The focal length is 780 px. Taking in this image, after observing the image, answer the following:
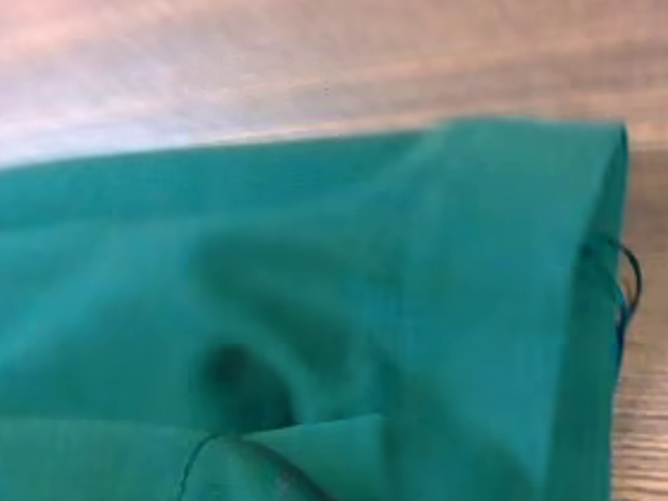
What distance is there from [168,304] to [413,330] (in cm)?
8.7

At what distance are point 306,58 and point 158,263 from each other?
8.9 cm

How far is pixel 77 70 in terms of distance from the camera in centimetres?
32.7

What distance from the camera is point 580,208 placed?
209 millimetres

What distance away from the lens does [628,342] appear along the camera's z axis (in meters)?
0.210

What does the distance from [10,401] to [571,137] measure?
21.0 cm

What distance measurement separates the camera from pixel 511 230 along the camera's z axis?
0.215 meters

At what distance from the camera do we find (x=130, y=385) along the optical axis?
0.838ft

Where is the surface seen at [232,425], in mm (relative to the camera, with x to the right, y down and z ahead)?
(-31, 55, 237)

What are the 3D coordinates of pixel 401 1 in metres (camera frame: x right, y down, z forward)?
(0.023, -0.084, 0.270)

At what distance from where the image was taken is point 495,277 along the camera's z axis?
0.695 ft

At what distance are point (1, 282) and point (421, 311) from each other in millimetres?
172

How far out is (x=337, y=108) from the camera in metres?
0.269

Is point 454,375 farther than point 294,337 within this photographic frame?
No

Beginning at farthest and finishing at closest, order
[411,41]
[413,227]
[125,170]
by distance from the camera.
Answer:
[125,170] > [411,41] > [413,227]

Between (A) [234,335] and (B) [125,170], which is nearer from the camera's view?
(A) [234,335]

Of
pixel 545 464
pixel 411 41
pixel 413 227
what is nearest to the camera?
pixel 545 464

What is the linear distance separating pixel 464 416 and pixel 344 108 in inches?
4.58

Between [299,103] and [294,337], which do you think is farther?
[299,103]

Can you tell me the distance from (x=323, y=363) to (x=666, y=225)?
0.104 meters

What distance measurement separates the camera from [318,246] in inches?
9.52

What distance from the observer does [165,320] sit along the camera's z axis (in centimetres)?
25.6

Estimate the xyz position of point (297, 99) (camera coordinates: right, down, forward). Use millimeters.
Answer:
(-13, -53, 277)
